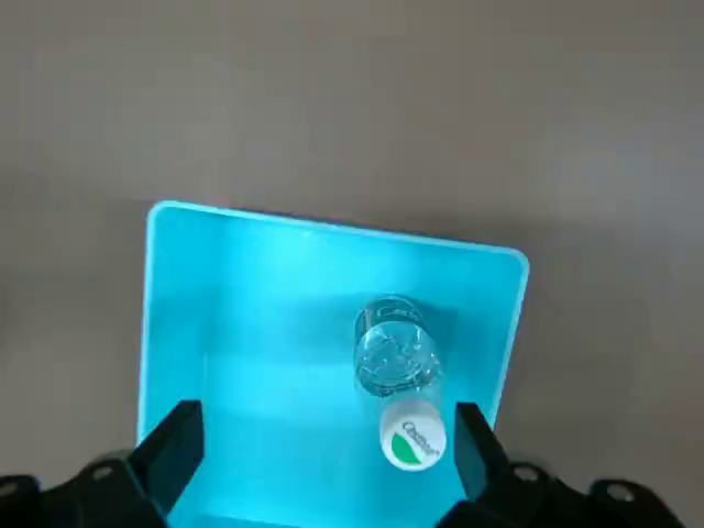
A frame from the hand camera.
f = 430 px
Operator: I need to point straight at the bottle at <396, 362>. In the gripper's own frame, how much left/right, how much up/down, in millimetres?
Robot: right 34 millimetres, then down 24 millimetres
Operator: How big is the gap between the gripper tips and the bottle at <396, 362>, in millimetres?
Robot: 124 millimetres
